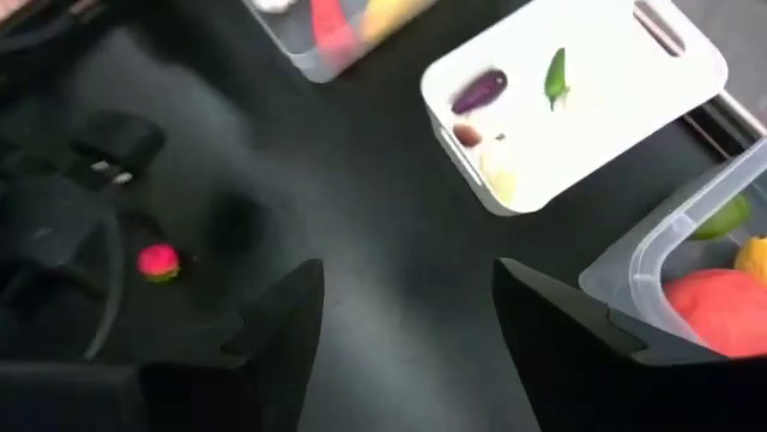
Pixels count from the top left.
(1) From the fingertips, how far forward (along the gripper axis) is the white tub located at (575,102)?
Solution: 27.9 cm.
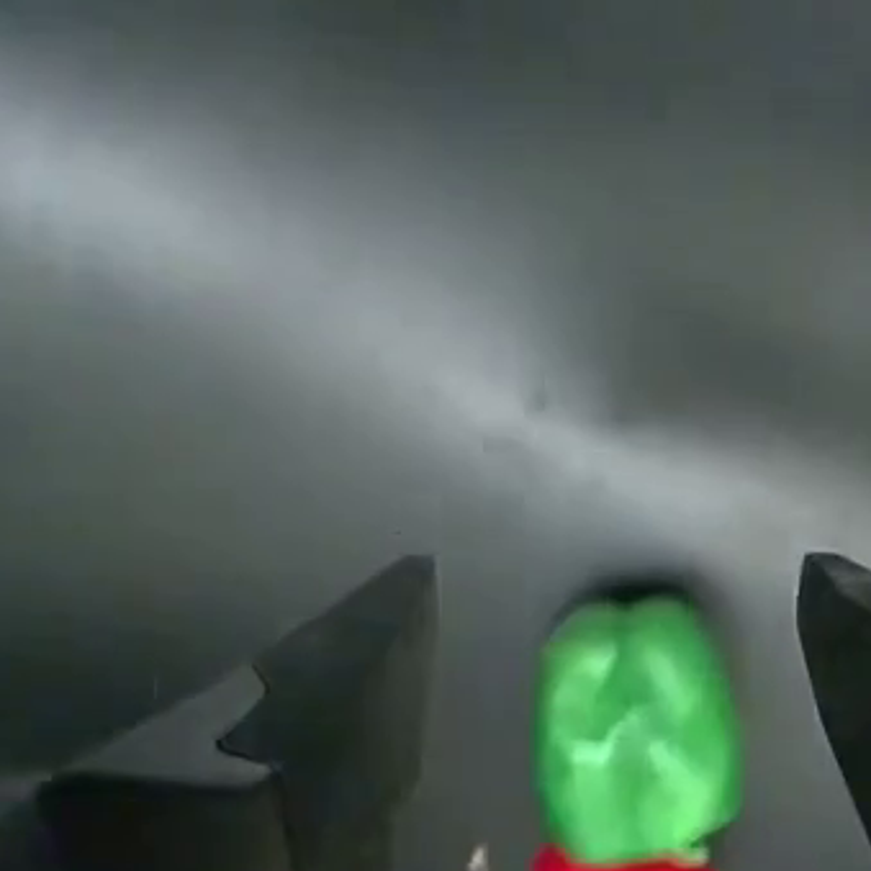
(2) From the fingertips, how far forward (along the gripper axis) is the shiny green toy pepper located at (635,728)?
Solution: 12.8 cm.
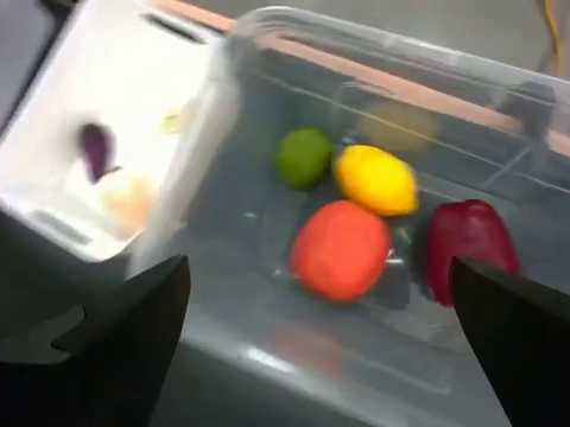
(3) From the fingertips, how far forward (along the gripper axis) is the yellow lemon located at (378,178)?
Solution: 19.3 cm.
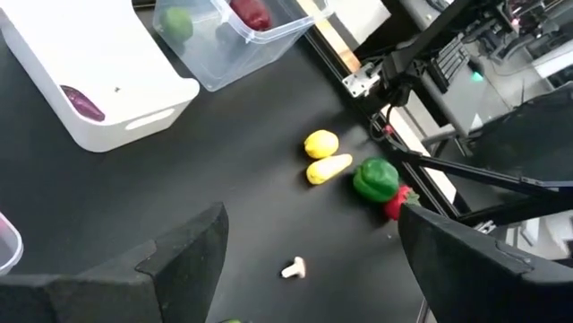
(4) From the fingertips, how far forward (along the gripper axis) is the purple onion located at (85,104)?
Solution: 23.8 cm.
